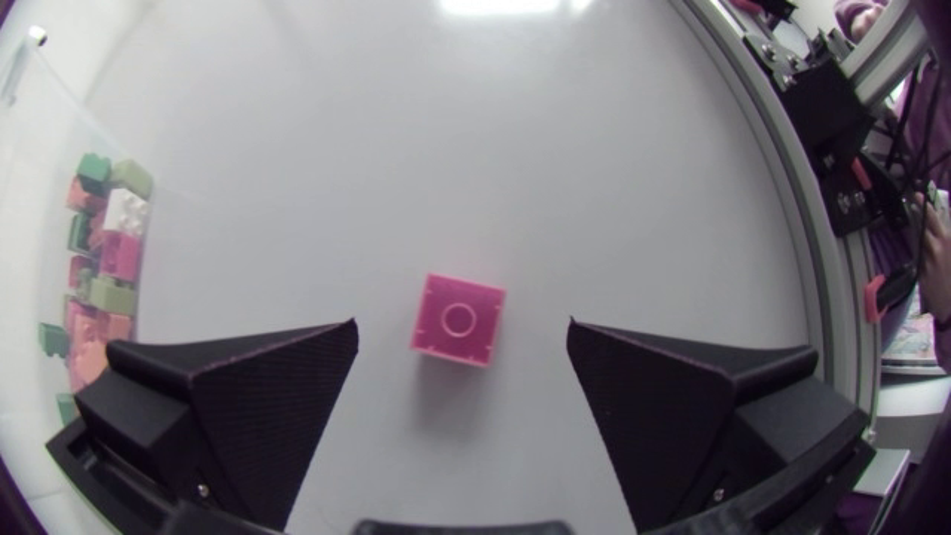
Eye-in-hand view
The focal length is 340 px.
1. the brick near <459, 315> how wide
Measure in centimeters. Return JSON.
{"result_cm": 3.1}
